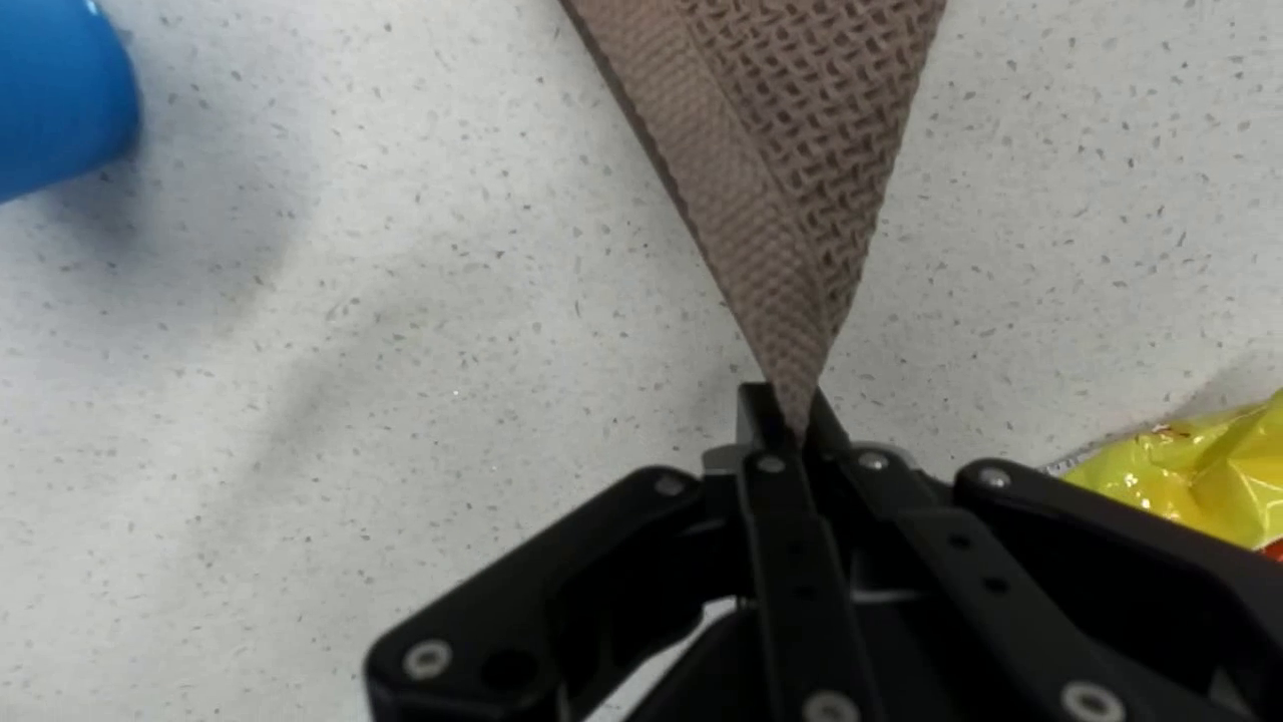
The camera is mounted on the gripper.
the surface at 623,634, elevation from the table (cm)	13.1
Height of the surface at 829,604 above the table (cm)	14.9
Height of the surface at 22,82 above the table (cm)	4.2
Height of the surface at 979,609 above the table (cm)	15.0
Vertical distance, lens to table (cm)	21.4
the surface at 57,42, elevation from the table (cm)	2.5
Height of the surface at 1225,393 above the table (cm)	0.0
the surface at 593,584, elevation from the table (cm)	13.5
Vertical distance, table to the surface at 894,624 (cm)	14.4
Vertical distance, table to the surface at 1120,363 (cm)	0.0
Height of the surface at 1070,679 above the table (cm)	16.1
